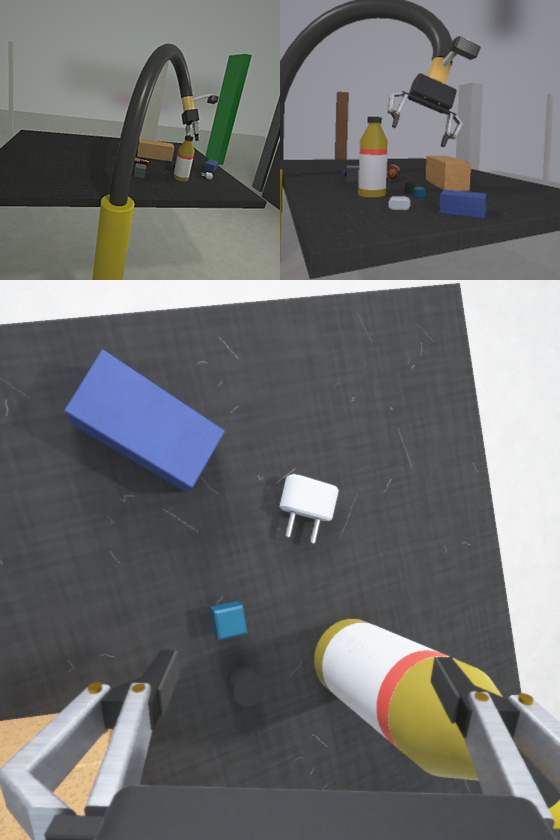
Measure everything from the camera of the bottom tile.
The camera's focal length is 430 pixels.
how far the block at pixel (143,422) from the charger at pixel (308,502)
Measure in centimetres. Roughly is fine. About 11 centimetres.
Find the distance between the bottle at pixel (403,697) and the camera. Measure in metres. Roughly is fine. About 0.22 metres.
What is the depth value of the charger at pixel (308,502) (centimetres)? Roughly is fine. About 29 centimetres.
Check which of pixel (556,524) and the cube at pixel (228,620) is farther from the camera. Pixel (556,524).
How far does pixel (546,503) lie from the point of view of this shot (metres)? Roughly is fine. About 1.35 metres.
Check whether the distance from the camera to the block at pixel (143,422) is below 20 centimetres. No.
